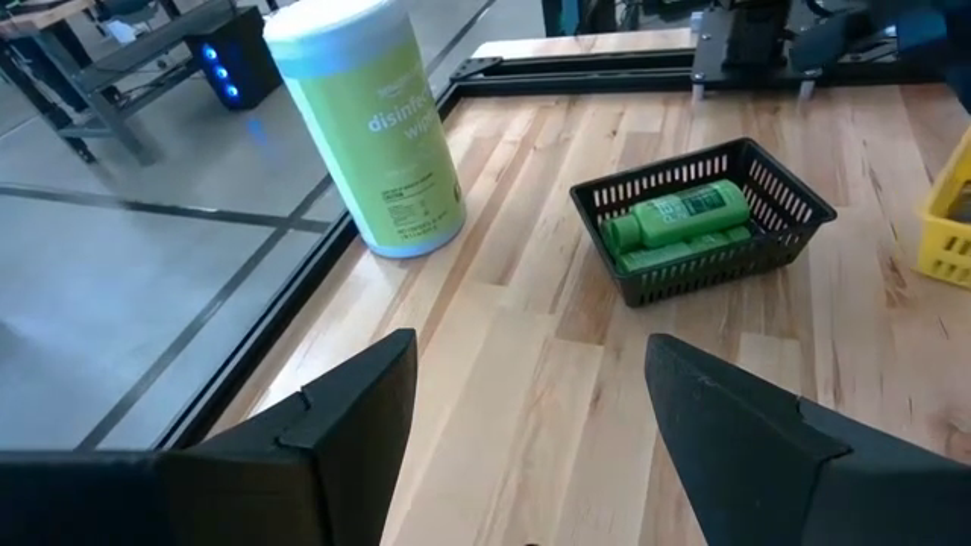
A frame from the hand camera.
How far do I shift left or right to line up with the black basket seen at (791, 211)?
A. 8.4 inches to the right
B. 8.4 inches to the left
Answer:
A. 8.4 inches to the right
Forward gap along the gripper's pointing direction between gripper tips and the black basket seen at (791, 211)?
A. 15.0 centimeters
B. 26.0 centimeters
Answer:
B. 26.0 centimeters
